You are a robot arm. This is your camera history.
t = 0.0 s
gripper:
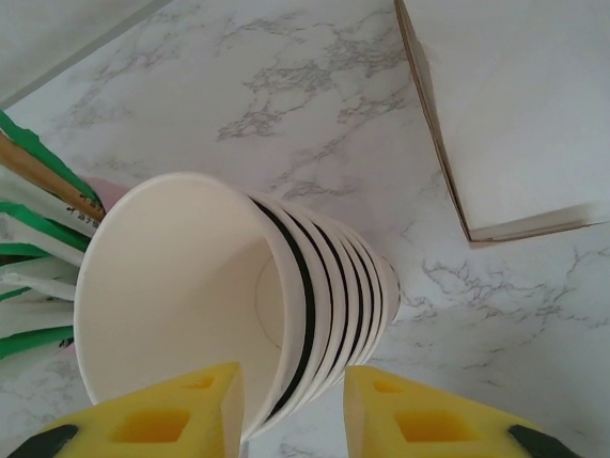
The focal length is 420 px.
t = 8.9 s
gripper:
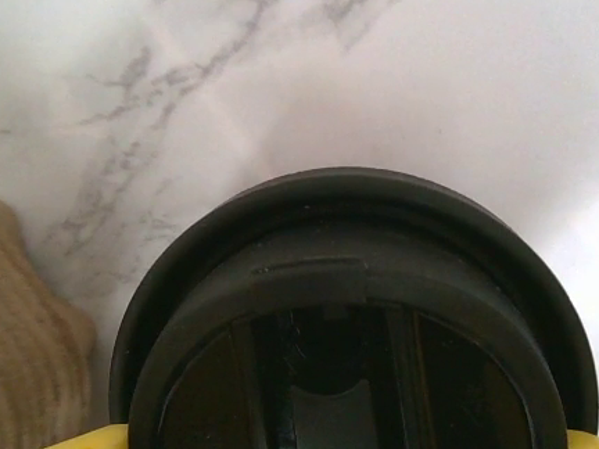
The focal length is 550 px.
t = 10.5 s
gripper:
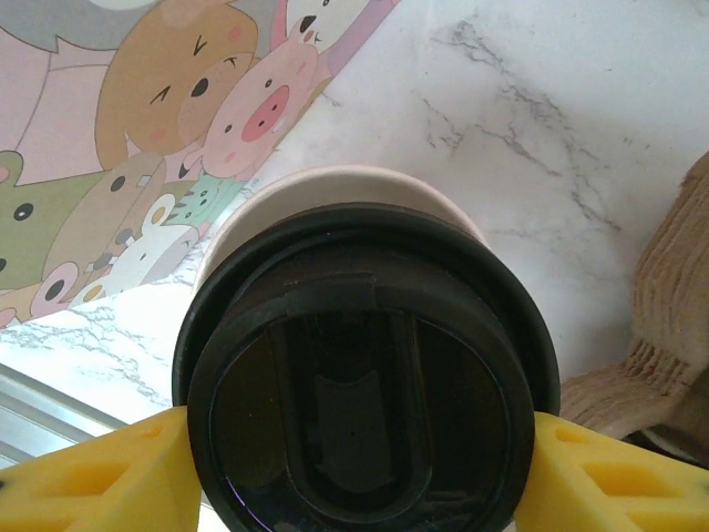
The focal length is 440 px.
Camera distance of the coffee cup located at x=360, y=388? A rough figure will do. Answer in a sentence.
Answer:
In this image, the depth of the coffee cup located at x=360, y=388 is roughly 83 mm.
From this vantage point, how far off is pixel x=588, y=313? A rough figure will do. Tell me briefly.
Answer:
The camera sees pixel x=588, y=313 at a depth of 216 mm.
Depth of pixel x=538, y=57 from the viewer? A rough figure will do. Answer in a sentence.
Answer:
Seen from the camera, pixel x=538, y=57 lies at a depth of 203 mm.
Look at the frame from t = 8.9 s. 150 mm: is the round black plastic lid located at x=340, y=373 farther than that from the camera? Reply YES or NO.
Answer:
NO
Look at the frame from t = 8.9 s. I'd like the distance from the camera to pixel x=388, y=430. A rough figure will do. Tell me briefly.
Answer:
The image puts pixel x=388, y=430 at a depth of 83 mm.
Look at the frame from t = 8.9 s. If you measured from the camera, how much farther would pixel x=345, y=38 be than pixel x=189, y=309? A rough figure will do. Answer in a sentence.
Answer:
The additional distance from the camera to pixel x=345, y=38, beyond pixel x=189, y=309, is 77 mm.
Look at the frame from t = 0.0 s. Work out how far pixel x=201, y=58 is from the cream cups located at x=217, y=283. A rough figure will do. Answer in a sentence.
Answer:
The cream cups located at x=217, y=283 lie at a distance from pixel x=201, y=58 of about 290 mm.
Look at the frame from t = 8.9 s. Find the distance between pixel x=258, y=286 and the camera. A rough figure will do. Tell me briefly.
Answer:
The distance from the camera to pixel x=258, y=286 is 78 mm.
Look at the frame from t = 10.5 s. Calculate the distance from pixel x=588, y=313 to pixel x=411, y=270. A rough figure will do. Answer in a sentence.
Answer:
Taking depth into account, pixel x=588, y=313 and pixel x=411, y=270 are 171 mm apart.
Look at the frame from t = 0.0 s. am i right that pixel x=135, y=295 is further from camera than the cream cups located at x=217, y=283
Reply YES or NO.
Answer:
NO
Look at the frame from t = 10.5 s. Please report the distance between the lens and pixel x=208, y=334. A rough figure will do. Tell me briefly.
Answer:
Pixel x=208, y=334 is at a depth of 100 mm.
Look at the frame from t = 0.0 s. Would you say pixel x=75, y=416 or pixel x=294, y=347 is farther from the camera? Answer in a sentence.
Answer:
Between pixel x=75, y=416 and pixel x=294, y=347, the more distant from the lens is pixel x=294, y=347.
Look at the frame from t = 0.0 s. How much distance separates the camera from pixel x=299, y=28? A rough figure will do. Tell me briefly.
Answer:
Pixel x=299, y=28 appears at a camera distance of 364 mm.
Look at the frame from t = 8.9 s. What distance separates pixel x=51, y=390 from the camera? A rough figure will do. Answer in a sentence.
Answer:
The distance between the camera and pixel x=51, y=390 comes out to 131 mm.
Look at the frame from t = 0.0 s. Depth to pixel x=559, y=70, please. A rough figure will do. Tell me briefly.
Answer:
The camera sees pixel x=559, y=70 at a depth of 240 mm.
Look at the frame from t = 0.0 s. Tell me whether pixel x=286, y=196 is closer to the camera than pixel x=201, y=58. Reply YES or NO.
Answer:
YES
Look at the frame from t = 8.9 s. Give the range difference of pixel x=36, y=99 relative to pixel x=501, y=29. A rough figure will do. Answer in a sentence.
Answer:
Subtracting the depth of pixel x=501, y=29 from that of pixel x=36, y=99 gives 30 mm.
